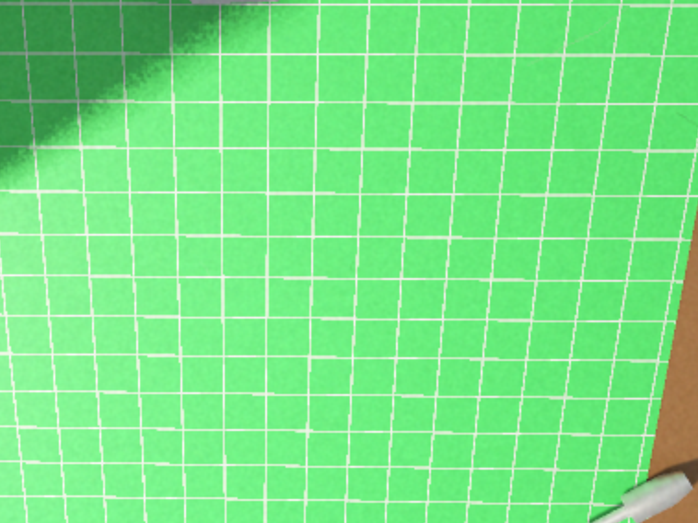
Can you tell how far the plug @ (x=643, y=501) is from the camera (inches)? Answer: 14.8 inches
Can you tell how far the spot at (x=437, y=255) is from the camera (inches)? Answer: 13.6 inches
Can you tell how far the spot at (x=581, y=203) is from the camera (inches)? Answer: 13.5 inches
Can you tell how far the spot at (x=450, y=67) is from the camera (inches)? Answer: 12.7 inches
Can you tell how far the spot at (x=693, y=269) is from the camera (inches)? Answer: 13.9 inches
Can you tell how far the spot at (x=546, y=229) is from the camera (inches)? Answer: 13.6 inches
